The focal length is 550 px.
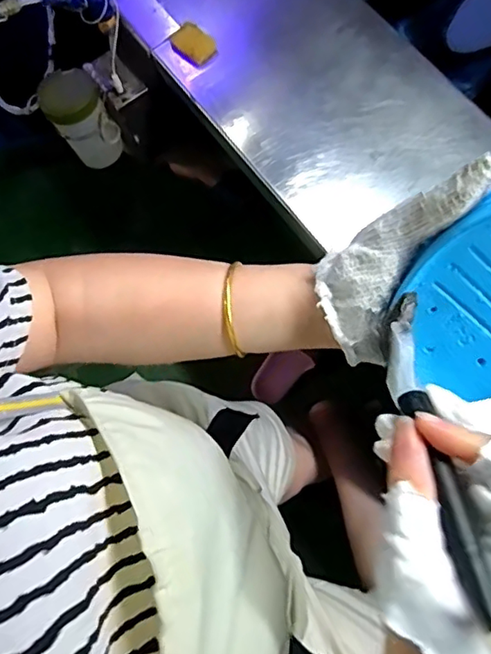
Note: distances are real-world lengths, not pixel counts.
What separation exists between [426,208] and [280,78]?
408 millimetres

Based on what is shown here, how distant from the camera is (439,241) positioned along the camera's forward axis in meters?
0.278

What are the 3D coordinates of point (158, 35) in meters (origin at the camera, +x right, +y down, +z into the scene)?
(-0.106, -0.354, 0.630)

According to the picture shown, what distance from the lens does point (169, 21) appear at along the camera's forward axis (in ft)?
2.068

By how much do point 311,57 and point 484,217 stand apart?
437 mm

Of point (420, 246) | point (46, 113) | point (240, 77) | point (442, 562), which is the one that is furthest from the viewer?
point (46, 113)

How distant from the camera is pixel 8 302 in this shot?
0.298 m

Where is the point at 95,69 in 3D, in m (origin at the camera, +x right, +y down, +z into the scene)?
(-0.198, -0.340, 0.686)

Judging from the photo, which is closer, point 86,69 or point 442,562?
point 442,562

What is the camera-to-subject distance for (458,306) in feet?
0.983

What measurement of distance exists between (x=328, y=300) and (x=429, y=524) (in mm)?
125

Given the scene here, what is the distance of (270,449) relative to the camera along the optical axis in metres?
0.711

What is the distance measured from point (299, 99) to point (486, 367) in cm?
40.9

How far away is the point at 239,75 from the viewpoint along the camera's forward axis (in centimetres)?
61.1

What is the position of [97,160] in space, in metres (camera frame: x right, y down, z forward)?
(-0.215, -0.243, 0.770)

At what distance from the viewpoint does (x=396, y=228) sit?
0.285m

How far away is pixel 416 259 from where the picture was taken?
0.955ft

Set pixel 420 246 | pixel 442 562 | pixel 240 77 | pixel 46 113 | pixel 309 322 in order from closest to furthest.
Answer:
pixel 442 562 < pixel 420 246 < pixel 309 322 < pixel 240 77 < pixel 46 113

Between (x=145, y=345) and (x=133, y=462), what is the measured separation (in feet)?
0.403

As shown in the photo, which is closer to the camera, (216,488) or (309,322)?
(216,488)

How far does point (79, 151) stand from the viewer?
73.3 cm

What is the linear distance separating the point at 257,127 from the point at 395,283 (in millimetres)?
365
